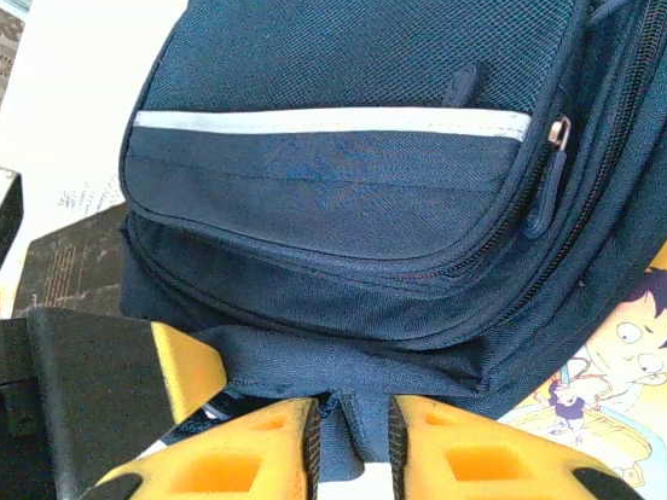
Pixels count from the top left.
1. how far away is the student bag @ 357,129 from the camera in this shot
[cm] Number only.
18.2
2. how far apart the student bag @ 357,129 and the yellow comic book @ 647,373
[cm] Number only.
14.3
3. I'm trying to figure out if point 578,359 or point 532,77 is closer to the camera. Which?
point 532,77
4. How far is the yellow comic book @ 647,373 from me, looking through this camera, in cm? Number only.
17.3
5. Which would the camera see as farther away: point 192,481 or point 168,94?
point 168,94
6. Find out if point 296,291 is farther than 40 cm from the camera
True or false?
False
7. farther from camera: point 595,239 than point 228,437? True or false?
True
